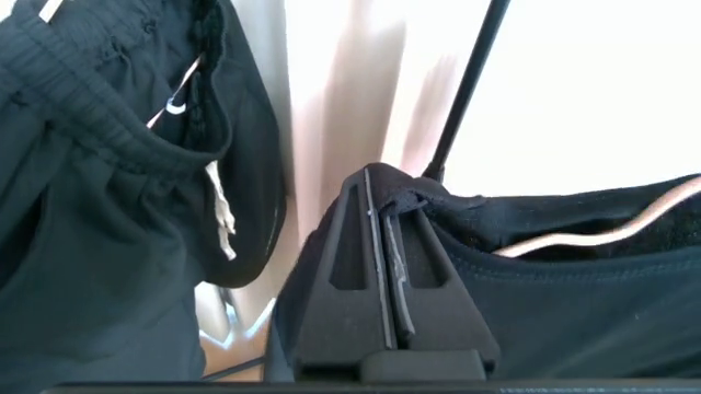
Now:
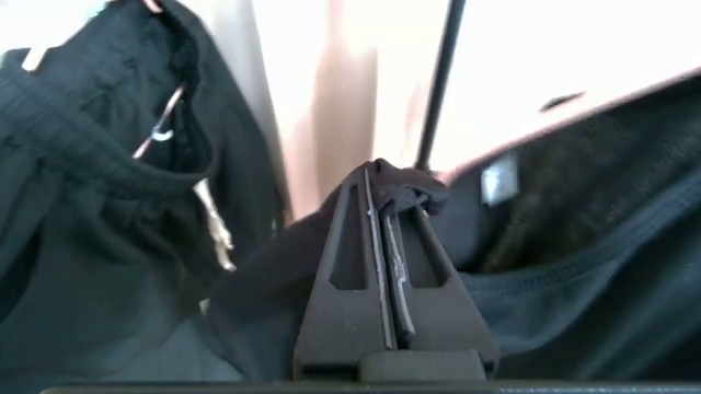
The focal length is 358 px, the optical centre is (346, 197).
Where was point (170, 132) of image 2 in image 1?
[184, 106]
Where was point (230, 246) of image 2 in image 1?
[233, 231]
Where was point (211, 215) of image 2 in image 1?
[219, 197]
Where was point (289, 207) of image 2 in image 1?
[293, 198]
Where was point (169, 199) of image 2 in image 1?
[179, 178]
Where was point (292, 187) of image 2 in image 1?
[298, 175]
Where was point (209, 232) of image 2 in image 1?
[215, 214]
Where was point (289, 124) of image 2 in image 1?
[302, 110]
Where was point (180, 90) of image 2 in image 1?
[197, 62]
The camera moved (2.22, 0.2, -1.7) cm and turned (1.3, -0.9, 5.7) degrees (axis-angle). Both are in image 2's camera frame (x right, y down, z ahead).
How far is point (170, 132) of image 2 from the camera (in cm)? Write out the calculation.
Same point in image 1: (184, 106)
Lens distortion: small
Corrected for the turn = (184, 106) rotated by (-1.3, 0.9, -5.7) degrees = (184, 131)
Parallax in x = 184 - 170 = 14 px
Pixels from centre = 184 - 346 = -162 px
Depth = (focal length · move right - pixels from centre · move ahead) / parallax = (358 · 2.22 - (-162) · (-1.7)) / 14 = (794.76 - 275.4) / 14 = 519.36 / 14 = 37.1 cm
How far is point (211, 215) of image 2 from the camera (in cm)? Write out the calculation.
Same point in image 1: (219, 197)
Lens distortion: small
Corrected for the turn = (219, 197) rotated by (-1.3, 0.9, -5.7) degrees = (226, 217)
Parallax in x = 226 - 211 = 15 px
Pixels from centre = 226 - 346 = -120 px
Depth = (focal length · move right - pixels from centre · move ahead) / parallax = (358 · 2.22 - (-120) · (-1.7)) / 15 = (794.76 - 204) / 15 = 590.76 / 15 = 39.4 cm
